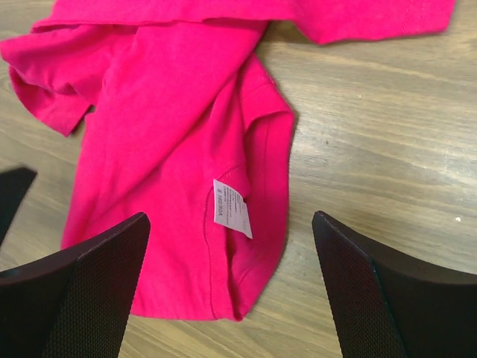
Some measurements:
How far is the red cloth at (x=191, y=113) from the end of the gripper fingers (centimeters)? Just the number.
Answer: 8.6
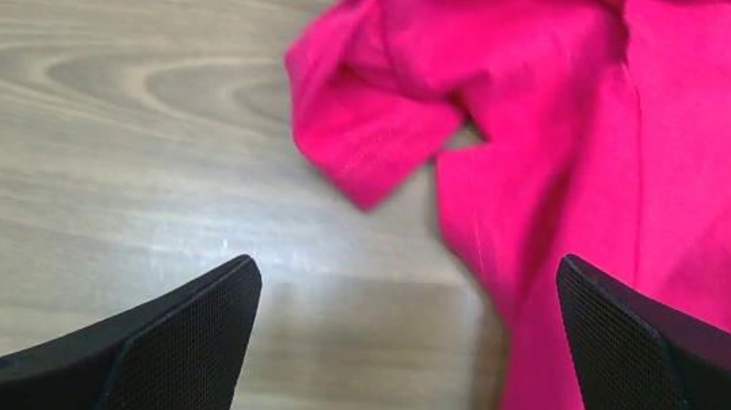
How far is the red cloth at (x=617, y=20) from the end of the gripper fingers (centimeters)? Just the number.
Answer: 15.2
